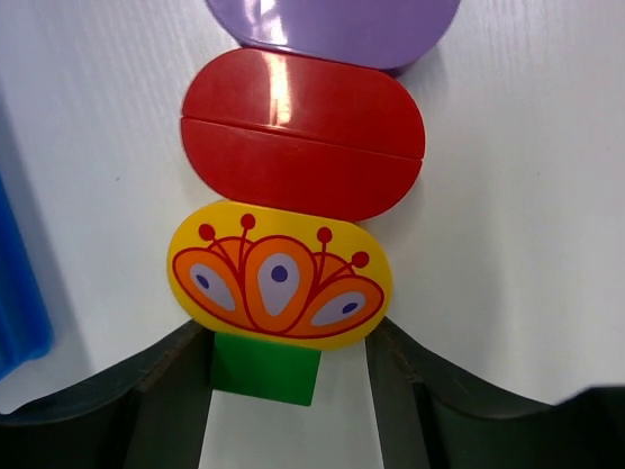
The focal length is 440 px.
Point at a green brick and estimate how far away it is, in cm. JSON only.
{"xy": [265, 372], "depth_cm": 12.7}
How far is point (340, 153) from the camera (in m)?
0.111
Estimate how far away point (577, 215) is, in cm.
14.3
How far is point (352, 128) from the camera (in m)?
0.109
